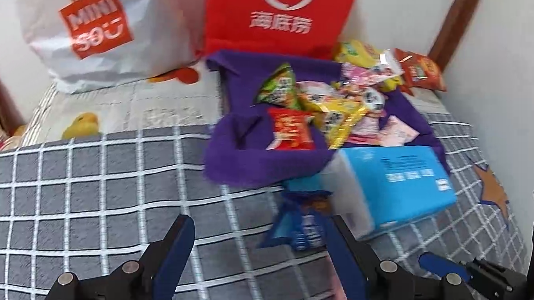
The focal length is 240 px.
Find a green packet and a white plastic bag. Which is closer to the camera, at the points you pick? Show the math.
Green packet: at (278, 90), depth ≈ 29.1 cm
White plastic bag: at (100, 18), depth ≈ 21.4 cm
Compare the depths: 21.4 < 29.1
Closer: white plastic bag
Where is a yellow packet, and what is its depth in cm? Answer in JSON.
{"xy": [337, 115], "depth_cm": 27.8}
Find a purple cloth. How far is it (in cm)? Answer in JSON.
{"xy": [239, 159], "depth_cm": 22.2}
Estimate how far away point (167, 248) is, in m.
0.083
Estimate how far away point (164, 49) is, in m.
0.304
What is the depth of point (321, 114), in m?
0.288
